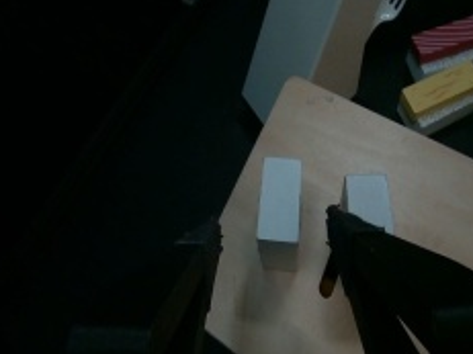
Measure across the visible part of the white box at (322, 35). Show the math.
True span ≈ 9.0 cm
Endpoints: (265, 19), (363, 48)
Span in pixels = √((363 − 265)² + (48 − 19)²) = 102 px
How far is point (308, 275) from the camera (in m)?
0.176
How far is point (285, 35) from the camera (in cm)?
27.6
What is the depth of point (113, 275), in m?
0.293
